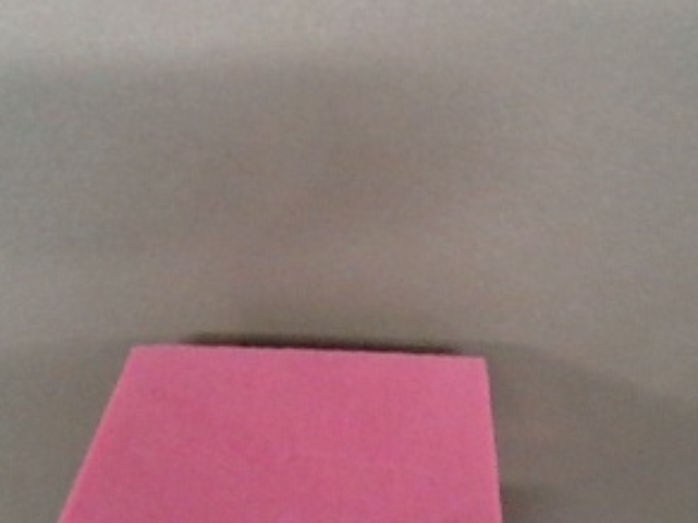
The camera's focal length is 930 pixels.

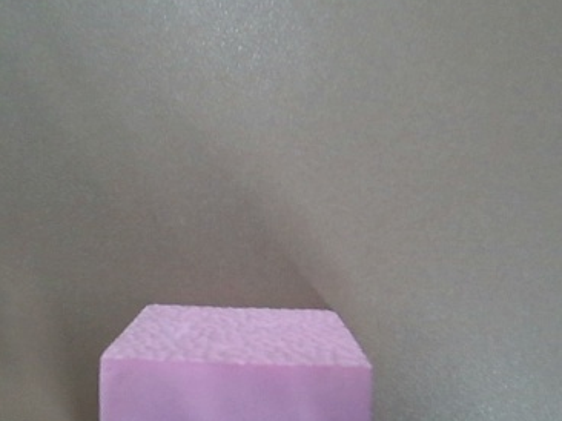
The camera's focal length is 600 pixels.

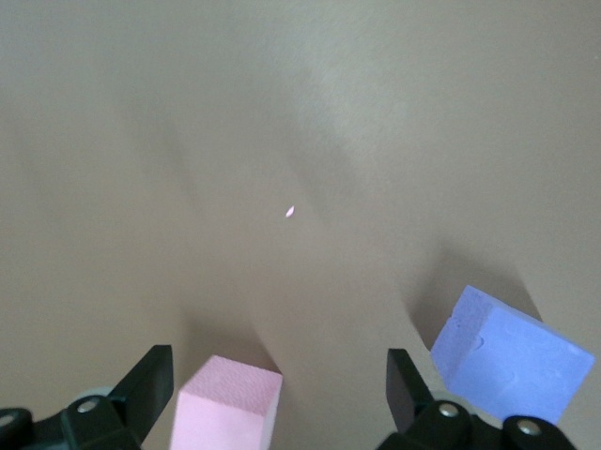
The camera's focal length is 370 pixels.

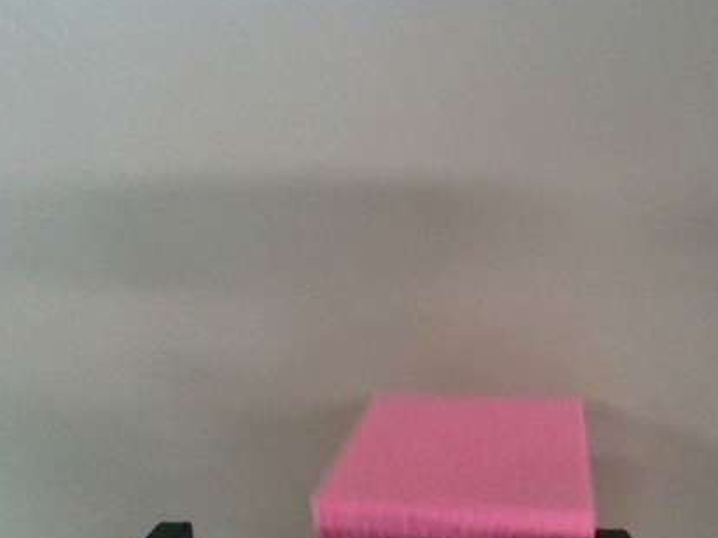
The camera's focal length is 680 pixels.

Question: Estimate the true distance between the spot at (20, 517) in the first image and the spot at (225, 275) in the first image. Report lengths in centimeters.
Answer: 7 cm.

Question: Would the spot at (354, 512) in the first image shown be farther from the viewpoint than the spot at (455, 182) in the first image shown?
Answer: No.

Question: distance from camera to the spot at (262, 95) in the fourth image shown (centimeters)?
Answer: 18 cm.

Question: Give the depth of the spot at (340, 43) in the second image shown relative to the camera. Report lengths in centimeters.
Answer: 18 cm.

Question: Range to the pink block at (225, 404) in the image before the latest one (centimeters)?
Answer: 24 cm.

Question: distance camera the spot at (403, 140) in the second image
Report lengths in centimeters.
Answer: 19 cm.

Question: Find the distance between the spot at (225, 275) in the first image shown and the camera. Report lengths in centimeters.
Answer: 16 cm.

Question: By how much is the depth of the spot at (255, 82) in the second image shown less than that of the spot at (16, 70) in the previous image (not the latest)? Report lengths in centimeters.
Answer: 12 cm.

